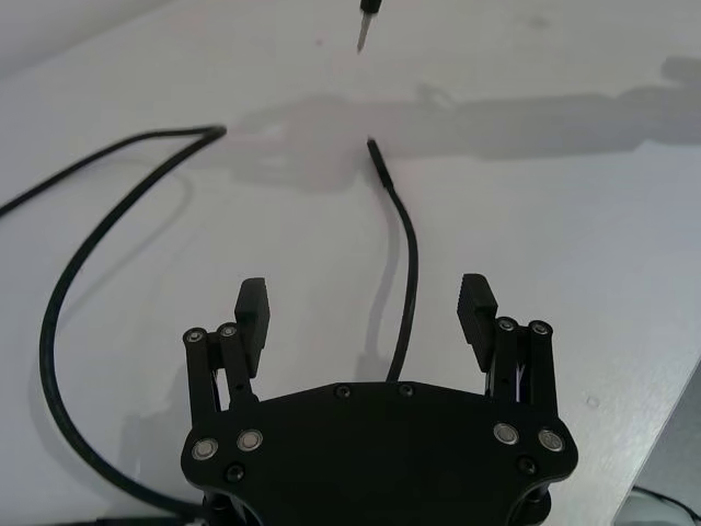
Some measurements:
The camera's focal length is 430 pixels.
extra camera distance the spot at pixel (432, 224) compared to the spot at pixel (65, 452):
9.7 centimetres
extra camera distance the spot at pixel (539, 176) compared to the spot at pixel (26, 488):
12.0 centimetres
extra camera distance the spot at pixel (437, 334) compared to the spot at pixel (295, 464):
16.7 centimetres
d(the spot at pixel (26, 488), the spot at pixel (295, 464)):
20.3 centimetres
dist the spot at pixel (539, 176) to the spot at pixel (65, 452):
36.5 centimetres
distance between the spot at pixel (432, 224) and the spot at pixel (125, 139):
29.8 centimetres
